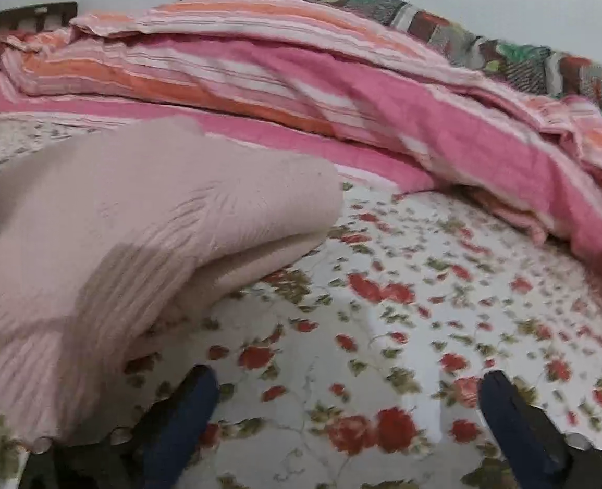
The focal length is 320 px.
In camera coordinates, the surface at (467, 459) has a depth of 9 cm.
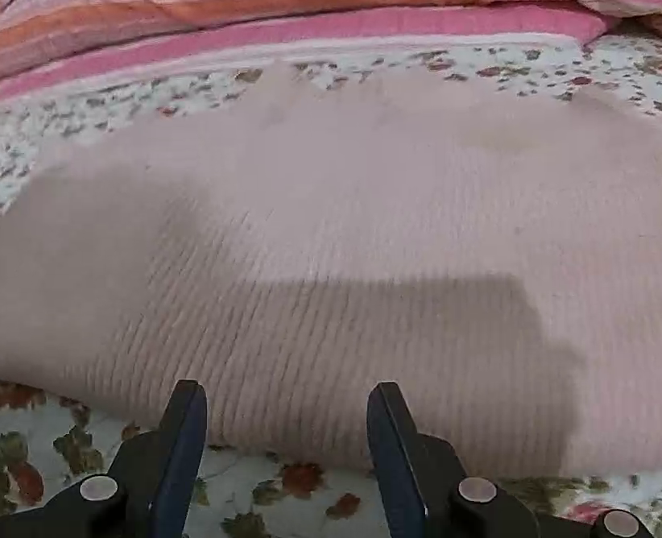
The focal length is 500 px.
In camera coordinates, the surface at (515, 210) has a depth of 20 cm.
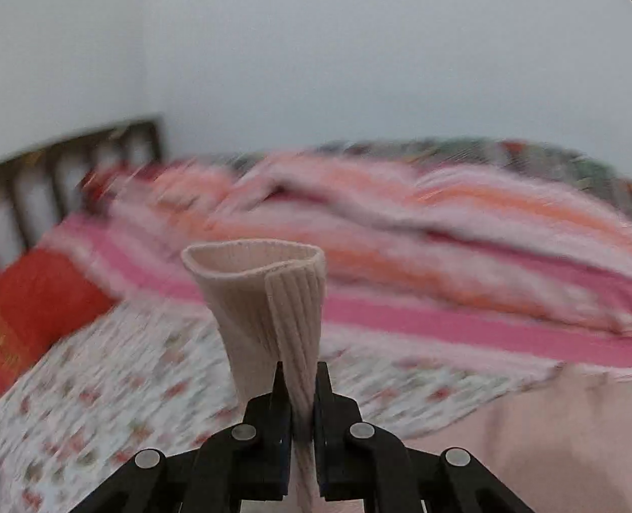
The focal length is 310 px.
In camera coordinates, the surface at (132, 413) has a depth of 28 cm.
